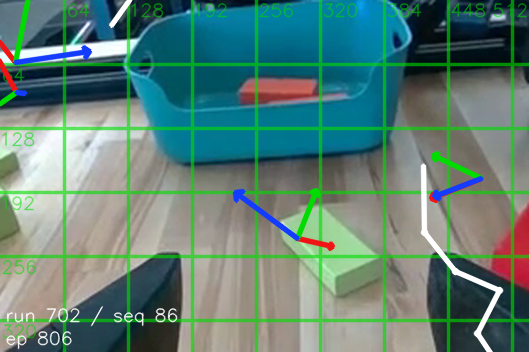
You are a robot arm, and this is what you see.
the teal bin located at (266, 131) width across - 18 cm
